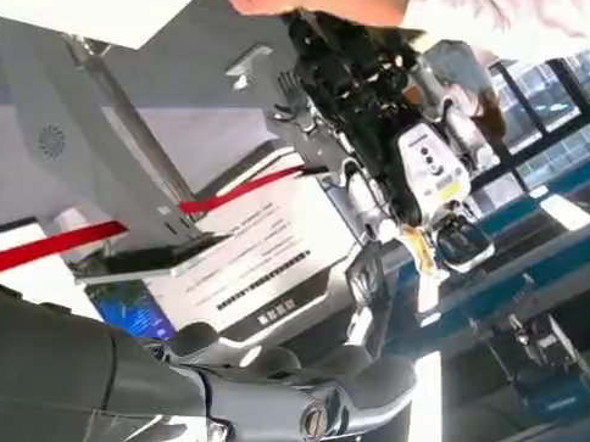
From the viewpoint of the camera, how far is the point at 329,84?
2.232 m

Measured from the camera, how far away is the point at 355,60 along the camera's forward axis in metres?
2.271

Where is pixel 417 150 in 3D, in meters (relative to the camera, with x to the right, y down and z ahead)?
(0.496, -0.287, 2.165)

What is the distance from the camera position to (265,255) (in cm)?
842.9

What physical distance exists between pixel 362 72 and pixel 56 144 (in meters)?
1.300

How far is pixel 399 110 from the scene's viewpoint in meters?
2.266

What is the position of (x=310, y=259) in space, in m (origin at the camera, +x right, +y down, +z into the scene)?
(0.232, 0.612, 8.287)

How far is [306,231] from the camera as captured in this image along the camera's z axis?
27.009 ft

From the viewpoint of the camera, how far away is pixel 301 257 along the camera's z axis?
830.9cm

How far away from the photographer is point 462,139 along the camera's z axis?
2.335m

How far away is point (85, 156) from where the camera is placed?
1521 millimetres

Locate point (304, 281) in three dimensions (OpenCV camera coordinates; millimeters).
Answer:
(138, 966, 8371)

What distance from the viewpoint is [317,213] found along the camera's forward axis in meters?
8.156
